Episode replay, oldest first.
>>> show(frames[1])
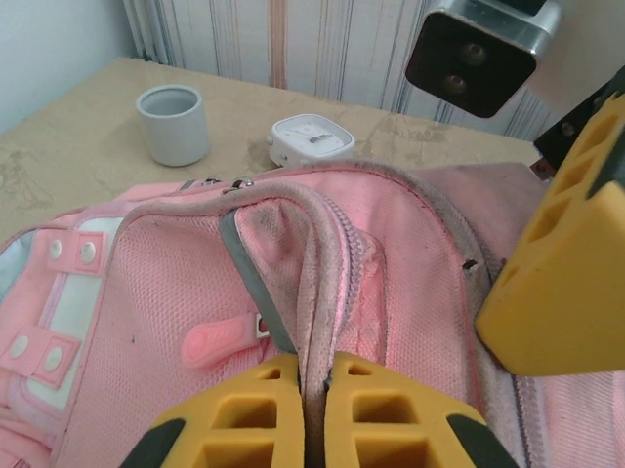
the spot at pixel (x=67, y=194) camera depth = 17.2 inches
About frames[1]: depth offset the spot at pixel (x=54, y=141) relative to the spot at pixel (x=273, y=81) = -7.9 inches
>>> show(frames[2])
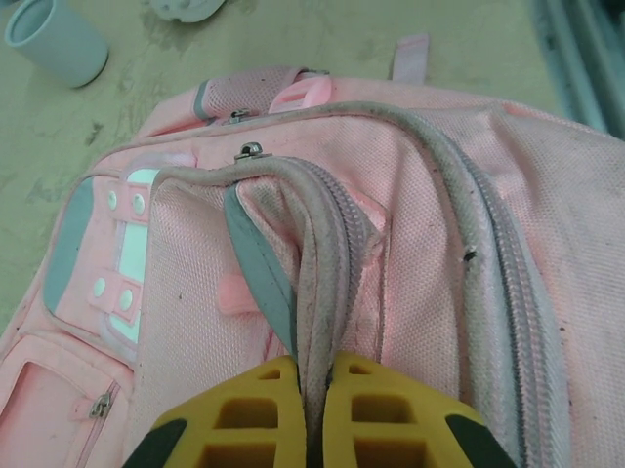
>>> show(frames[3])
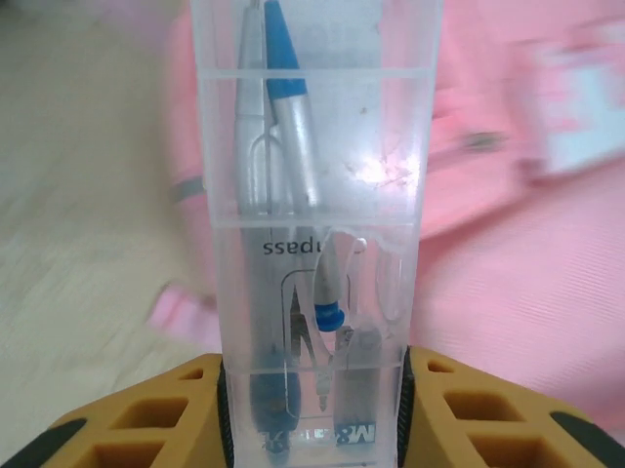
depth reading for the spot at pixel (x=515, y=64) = 9.1 inches
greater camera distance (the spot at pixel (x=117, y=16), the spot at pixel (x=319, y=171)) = The spot at pixel (x=117, y=16)
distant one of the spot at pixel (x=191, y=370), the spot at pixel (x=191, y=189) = The spot at pixel (x=191, y=189)
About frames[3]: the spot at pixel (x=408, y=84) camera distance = 2.5 inches
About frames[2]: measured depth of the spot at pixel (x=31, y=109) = 19.4 inches
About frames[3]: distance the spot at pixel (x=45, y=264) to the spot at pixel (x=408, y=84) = 9.2 inches
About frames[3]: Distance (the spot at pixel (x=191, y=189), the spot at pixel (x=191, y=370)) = 7.1 inches
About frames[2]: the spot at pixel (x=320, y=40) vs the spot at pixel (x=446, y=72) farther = The spot at pixel (x=320, y=40)
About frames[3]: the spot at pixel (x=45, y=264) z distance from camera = 8.6 inches
